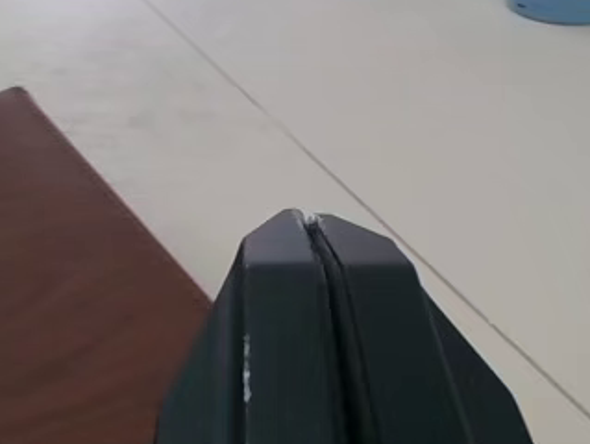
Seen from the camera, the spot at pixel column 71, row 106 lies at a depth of 18.2 inches.
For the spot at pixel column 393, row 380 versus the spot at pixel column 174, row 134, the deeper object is the spot at pixel column 174, row 134.
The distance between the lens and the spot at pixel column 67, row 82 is 19.3 inches.
